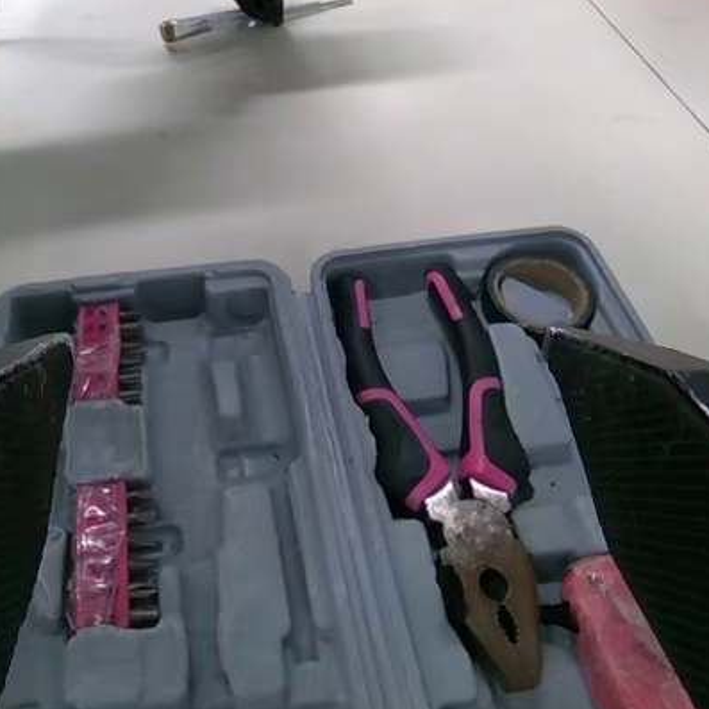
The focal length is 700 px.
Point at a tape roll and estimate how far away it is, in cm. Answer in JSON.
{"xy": [556, 293], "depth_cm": 28.5}
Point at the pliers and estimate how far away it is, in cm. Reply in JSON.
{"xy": [488, 579], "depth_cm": 20.9}
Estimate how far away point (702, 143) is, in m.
0.357
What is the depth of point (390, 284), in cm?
29.0
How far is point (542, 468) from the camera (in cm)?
23.2
